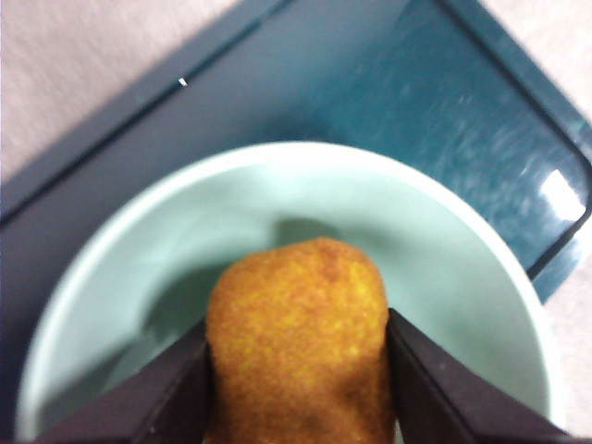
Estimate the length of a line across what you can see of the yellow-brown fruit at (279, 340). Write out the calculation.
Physical size ≈ 4.3 cm
Edge pixels: (208, 340), (387, 340)
Size in pixels = 387 - 208 = 179 px
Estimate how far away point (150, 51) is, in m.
0.16
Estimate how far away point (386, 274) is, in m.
0.14
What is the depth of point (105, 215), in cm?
14.9
